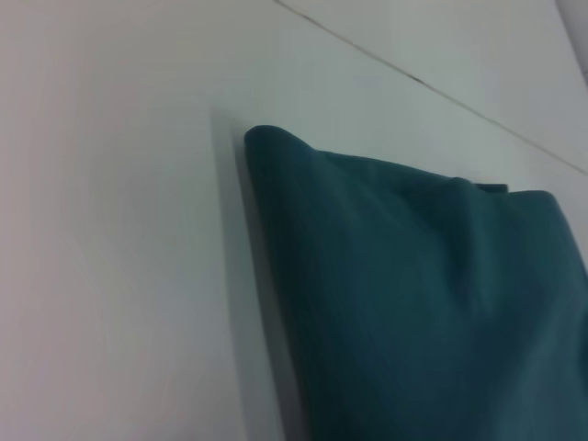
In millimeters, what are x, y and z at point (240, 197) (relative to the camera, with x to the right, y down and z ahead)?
(-21, -11, 241)

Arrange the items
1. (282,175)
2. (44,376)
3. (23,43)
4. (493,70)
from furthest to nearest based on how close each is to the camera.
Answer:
(493,70), (282,175), (23,43), (44,376)

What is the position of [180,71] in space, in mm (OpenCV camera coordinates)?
(-47, -66, 244)

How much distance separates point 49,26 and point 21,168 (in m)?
0.06

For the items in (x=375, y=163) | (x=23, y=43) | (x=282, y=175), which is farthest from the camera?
(x=375, y=163)

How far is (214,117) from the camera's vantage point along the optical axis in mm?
248

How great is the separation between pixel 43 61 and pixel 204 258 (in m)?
0.09

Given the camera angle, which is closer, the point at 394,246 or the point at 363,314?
the point at 363,314

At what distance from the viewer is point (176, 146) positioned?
227 mm

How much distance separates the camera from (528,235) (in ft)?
1.10

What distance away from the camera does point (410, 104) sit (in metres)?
0.38

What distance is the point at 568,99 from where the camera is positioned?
0.67 meters

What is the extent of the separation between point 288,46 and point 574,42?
0.64 m

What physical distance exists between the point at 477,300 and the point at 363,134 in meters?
0.12

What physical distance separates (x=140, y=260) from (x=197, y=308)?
28mm

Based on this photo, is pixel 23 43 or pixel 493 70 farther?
pixel 493 70

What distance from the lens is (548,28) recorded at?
0.72 meters

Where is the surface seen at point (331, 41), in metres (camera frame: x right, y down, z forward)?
(0.026, -0.111, 0.341)

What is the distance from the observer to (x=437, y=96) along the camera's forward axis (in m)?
0.42

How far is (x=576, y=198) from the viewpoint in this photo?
1.820ft

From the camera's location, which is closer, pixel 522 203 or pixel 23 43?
pixel 23 43

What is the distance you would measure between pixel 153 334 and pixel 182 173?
0.07 meters

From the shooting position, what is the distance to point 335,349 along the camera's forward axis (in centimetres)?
21.4
